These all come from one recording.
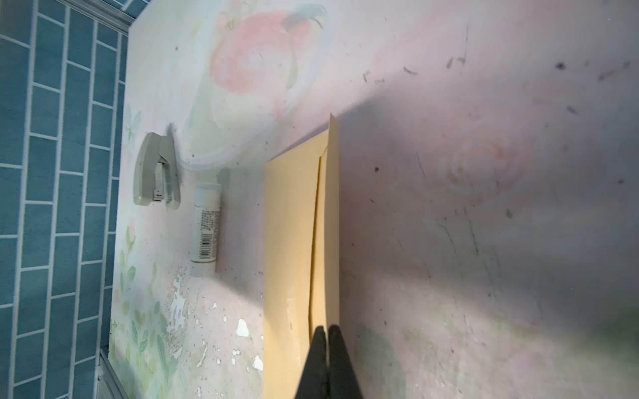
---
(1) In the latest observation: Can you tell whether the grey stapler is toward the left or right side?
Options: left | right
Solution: left
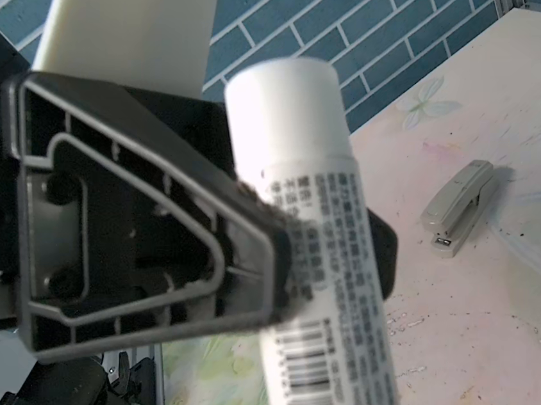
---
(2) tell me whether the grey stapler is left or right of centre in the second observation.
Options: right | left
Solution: right
